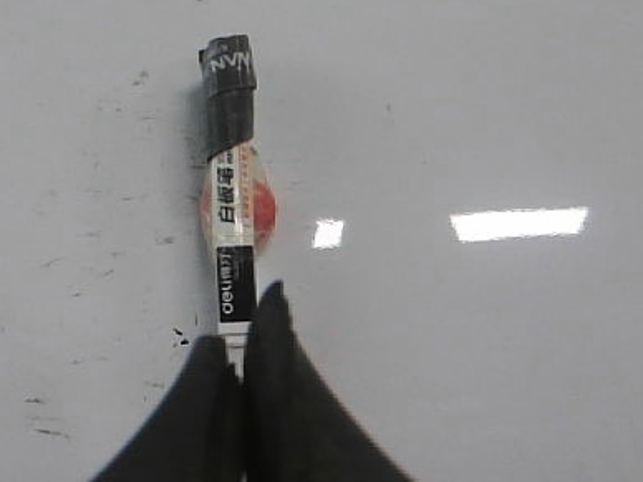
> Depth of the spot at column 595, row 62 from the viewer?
34.1 cm
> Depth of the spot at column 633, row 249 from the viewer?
33.6 cm
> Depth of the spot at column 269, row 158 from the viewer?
33.1 cm
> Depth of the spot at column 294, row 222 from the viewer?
32.9 cm
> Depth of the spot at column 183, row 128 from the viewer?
32.8 cm
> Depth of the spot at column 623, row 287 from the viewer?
33.4 cm
